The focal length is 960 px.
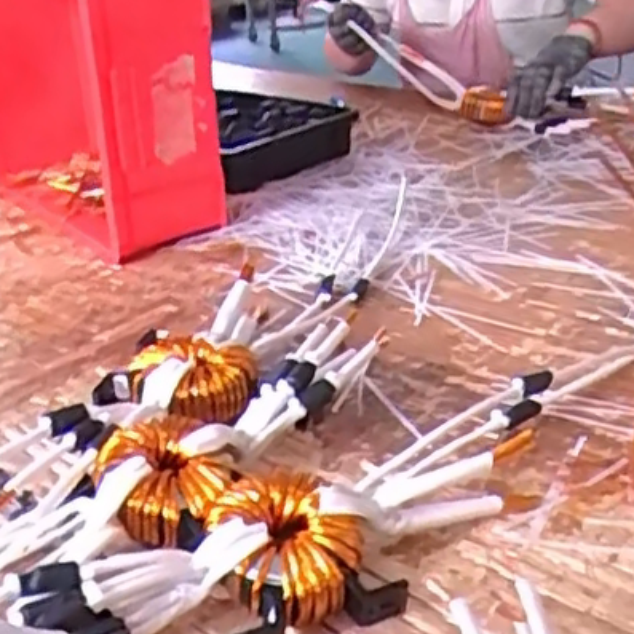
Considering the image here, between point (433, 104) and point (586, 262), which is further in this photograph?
point (433, 104)

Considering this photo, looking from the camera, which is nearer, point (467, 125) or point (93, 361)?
point (93, 361)

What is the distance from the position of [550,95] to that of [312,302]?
593 mm

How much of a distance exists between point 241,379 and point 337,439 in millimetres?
83

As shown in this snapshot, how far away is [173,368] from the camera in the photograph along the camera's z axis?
70.7 centimetres

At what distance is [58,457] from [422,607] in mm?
292

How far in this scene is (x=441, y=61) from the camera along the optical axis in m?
1.467

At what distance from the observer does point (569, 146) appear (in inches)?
48.18

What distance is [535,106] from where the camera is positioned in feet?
4.316

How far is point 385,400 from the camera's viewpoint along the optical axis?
2.394 ft

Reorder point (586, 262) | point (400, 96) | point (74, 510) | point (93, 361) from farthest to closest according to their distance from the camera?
point (400, 96) → point (586, 262) → point (93, 361) → point (74, 510)

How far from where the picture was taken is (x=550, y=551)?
568 millimetres

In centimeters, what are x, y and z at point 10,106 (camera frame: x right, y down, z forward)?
(-41.0, -28.2, 129.7)

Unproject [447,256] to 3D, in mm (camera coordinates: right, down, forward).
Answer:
(132, -61, 957)

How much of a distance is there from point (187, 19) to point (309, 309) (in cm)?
32.7

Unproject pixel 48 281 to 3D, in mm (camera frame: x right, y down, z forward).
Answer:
(-272, -36, 981)

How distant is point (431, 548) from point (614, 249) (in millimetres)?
478

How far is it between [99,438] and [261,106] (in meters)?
0.782

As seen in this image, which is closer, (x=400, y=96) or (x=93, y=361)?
(x=93, y=361)

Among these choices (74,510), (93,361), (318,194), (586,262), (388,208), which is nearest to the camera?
(74,510)

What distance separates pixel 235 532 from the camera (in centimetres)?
53.0

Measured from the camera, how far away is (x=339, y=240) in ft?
3.313

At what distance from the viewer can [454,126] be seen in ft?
4.505
